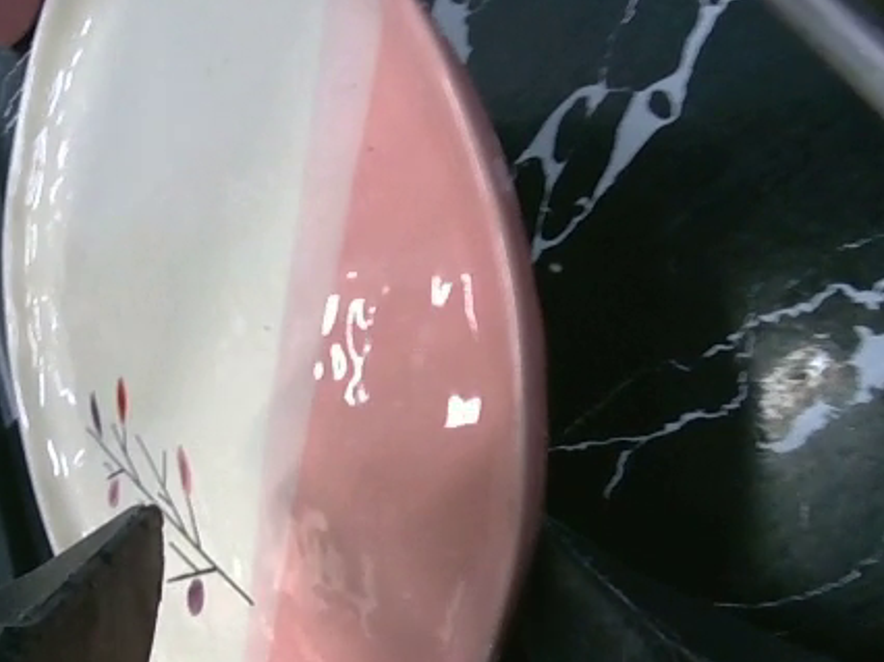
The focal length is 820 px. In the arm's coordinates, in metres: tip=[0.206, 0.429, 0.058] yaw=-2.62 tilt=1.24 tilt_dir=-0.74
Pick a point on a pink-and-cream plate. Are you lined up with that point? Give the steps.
Pink-and-cream plate: at (274, 322)
Where the gripper would land if it went straight down: (336, 530)
Offset right in the image ~ -0.009 m
Offset up in the image ~ 0.041 m
Image right, in the arm's axes = (cos(yaw), sin(yaw)) = (cos(-2.62), sin(-2.62)) = (-0.867, -0.498)
Image up, in the arm's axes = (-sin(yaw), cos(yaw)) = (0.498, -0.867)
Move = offset right * image right + offset up * image up = -0.009 * (-0.867, -0.498) + 0.041 * (0.498, -0.867) = (0.028, -0.031) m
Goal = tip + move = (0.206, 0.429) + (0.028, -0.031) = (0.234, 0.398) m
Distance to move = sqrt(0.028**2 + (-0.031)**2) = 0.042 m
Lined up (within 0.02 m)? 0.042 >= 0.02, so no
